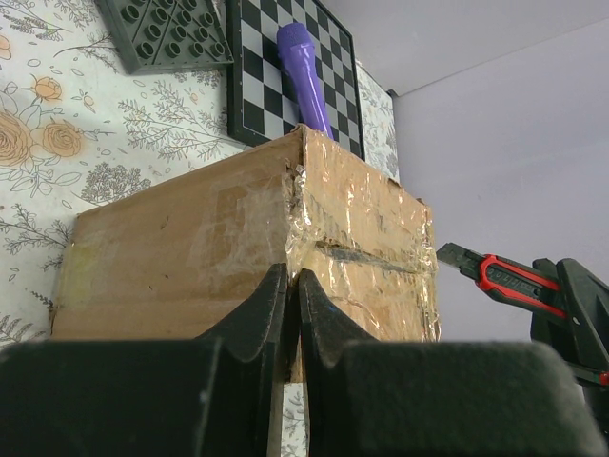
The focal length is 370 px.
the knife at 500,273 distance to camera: 28.1 centimetres.
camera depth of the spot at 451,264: 27.8 centimetres.
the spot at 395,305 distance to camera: 20.9 centimetres.
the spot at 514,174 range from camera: 75.1 centimetres.
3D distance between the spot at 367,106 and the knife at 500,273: 56.6 centimetres.
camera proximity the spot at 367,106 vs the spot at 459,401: The spot at 459,401.
